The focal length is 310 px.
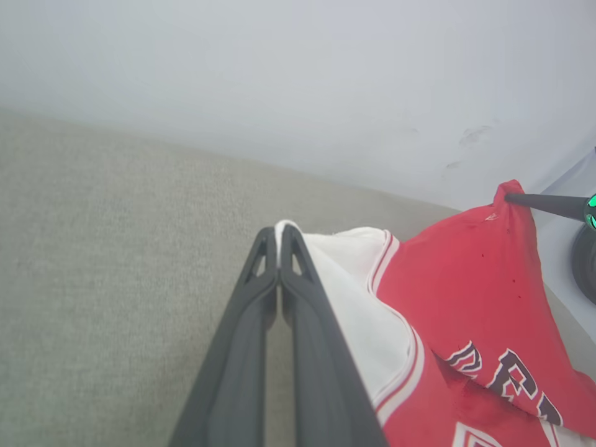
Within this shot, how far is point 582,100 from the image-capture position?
0.76 m

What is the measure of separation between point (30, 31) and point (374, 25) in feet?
1.63

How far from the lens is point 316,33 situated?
475 millimetres

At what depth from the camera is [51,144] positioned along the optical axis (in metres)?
0.30

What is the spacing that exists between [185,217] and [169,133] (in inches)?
10.49

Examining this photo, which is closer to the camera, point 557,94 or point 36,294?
point 36,294

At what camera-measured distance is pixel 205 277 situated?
25.3 cm

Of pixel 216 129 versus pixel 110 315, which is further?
pixel 216 129

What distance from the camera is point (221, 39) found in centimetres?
43.7

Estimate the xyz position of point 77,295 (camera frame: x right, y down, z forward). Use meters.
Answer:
(-0.148, 0.049, 0.199)

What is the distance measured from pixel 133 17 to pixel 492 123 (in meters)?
0.76

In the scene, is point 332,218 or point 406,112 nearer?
point 332,218

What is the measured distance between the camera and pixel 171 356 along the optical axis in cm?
19.8

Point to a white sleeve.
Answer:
(329,261)

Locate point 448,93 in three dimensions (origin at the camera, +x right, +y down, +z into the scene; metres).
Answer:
(0.313, -0.271, 0.626)

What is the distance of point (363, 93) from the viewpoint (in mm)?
566

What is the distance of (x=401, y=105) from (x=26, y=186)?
1.992 ft

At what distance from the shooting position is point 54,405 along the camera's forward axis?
0.15 m
